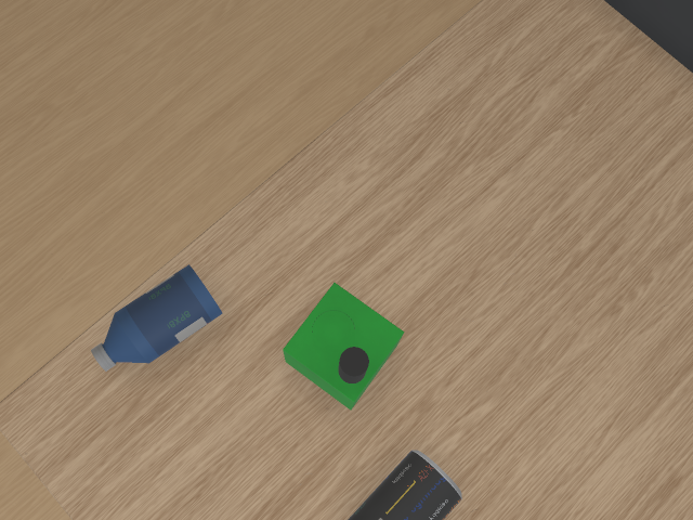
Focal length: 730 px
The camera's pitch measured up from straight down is 18 degrees.
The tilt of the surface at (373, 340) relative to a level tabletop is 0 degrees.
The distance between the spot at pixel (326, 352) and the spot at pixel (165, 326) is 183 millimeters.
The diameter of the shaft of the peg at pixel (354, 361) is 30 millimeters.
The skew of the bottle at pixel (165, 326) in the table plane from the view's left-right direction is 36 degrees.
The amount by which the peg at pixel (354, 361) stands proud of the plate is 51 millimeters.
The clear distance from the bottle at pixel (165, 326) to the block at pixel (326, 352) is 89 millimeters.
